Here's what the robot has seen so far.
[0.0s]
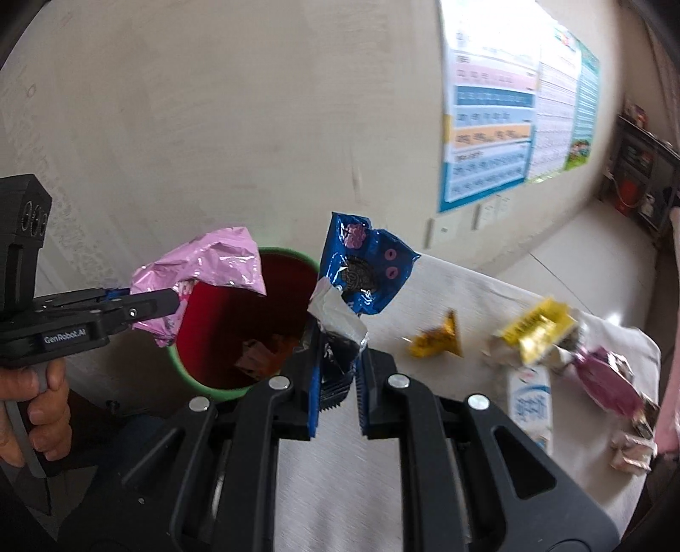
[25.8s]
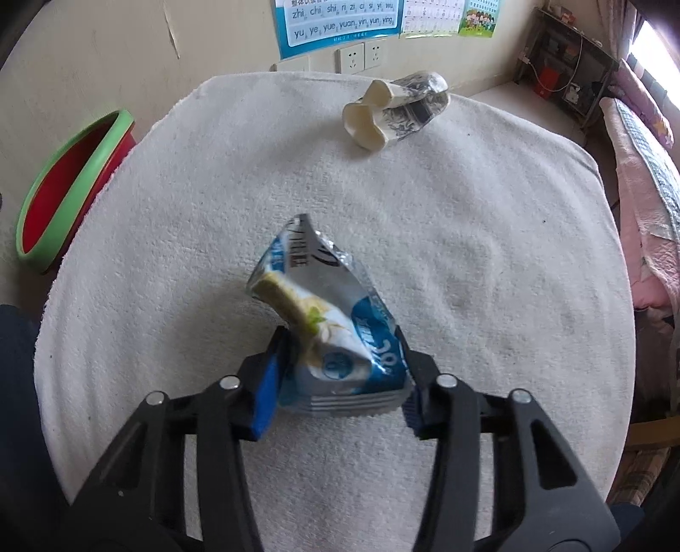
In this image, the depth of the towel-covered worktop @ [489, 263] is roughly 14.2 cm.
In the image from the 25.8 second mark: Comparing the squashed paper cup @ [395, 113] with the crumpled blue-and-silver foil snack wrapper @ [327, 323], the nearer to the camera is the crumpled blue-and-silver foil snack wrapper.
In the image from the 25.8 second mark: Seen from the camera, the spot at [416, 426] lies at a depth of 6.9 cm.
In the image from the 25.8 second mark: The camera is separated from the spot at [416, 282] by 13.8 cm.
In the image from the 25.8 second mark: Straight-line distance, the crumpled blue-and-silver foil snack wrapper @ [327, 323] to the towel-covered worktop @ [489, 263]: 11.1 cm.
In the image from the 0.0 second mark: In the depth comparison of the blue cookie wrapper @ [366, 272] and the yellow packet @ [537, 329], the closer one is the blue cookie wrapper.
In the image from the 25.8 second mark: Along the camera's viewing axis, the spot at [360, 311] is 9.8 cm out.
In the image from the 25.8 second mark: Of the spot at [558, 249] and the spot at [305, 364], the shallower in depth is the spot at [305, 364].
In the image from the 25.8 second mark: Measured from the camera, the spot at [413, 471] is 9.5 cm away.
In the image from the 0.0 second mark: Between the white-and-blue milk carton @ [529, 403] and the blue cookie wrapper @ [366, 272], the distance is 21.0 cm.
